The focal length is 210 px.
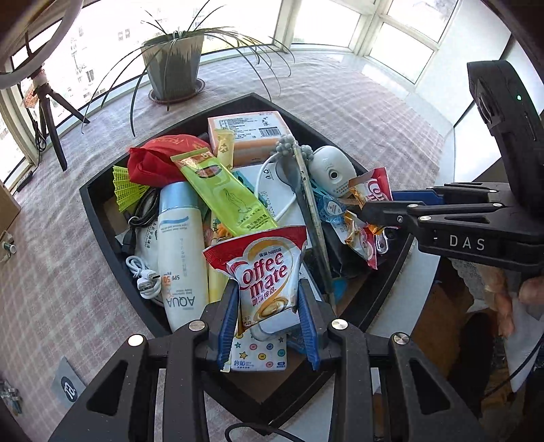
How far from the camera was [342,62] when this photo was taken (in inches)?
26.28

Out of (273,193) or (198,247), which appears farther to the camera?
(273,193)

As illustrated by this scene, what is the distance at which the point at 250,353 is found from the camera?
0.538 ft

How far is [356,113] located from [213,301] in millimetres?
516

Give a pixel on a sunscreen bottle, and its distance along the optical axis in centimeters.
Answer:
(179,245), 16.7 centimeters

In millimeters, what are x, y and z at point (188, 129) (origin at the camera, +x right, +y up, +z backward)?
(-120, 148, -269)

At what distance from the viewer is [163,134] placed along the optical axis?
242mm

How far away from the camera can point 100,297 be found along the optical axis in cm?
17.9

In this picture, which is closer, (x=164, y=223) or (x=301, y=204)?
(x=164, y=223)

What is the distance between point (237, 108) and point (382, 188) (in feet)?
0.86

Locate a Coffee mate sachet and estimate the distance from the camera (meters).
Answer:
(264,272), 0.111 meters

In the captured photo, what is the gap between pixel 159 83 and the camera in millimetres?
297

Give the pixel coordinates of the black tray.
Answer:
(99, 218)

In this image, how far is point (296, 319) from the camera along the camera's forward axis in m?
0.16

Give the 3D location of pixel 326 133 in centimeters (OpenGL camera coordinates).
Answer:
(10.9, 18.5, -36.3)

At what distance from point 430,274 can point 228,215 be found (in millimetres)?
333

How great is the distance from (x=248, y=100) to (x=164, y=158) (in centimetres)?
20.8

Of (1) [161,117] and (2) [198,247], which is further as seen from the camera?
(1) [161,117]

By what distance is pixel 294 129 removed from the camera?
11.92 inches

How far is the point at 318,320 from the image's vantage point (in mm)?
81
